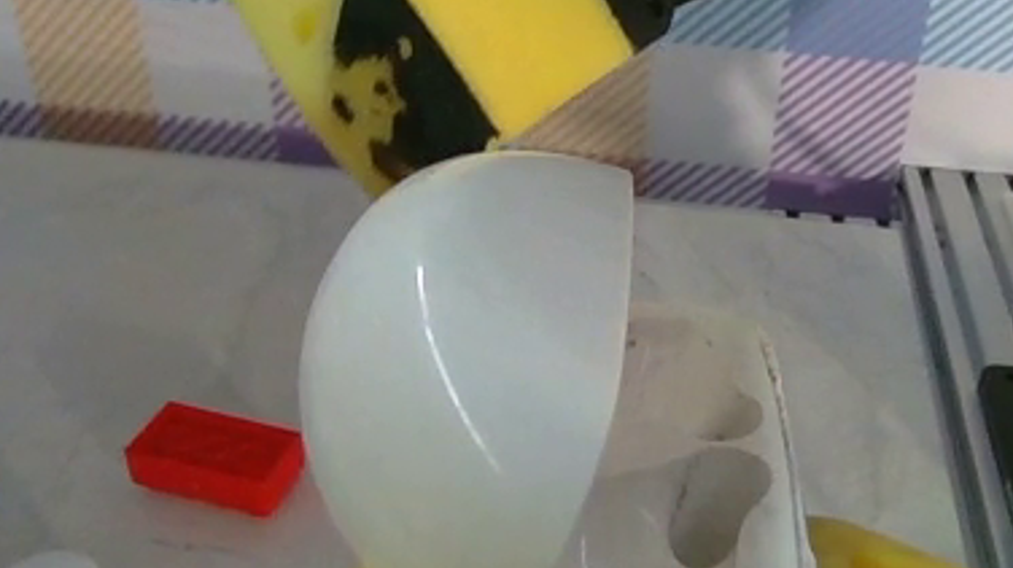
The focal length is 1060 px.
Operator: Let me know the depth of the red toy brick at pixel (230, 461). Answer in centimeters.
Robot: 43.0 cm
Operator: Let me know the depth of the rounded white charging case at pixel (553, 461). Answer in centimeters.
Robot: 5.9 cm
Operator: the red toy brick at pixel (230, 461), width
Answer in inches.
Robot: 1.4 in
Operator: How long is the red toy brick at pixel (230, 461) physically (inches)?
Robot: 2.7 in
